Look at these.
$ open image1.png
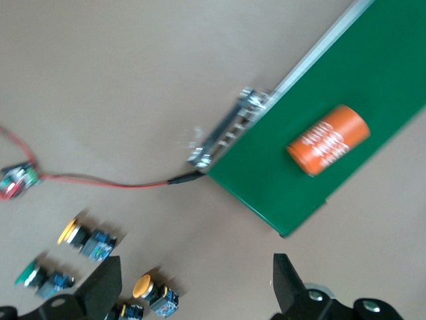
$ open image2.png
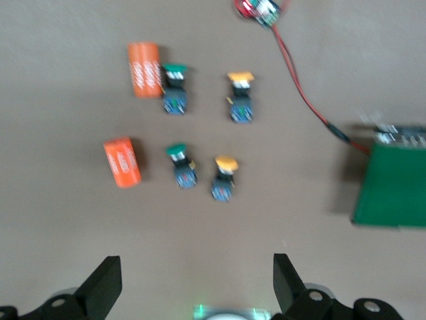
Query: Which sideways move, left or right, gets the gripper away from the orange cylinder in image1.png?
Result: Left
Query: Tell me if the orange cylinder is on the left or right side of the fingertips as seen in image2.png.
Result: Left
